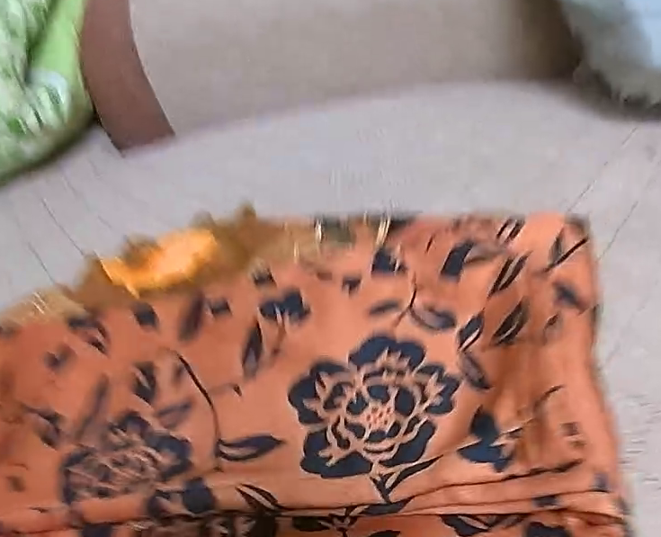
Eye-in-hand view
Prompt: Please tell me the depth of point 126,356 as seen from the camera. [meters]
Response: The camera is 0.31 meters from point 126,356.

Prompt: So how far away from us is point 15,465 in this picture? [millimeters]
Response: Its depth is about 264 millimeters.

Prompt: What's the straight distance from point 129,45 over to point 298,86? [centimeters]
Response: About 20 centimeters, straight-line.

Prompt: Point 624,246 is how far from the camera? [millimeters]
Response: Somewhere near 307 millimeters.

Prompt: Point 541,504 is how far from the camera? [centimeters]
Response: Somewhere near 20 centimeters.

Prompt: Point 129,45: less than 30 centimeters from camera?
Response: No

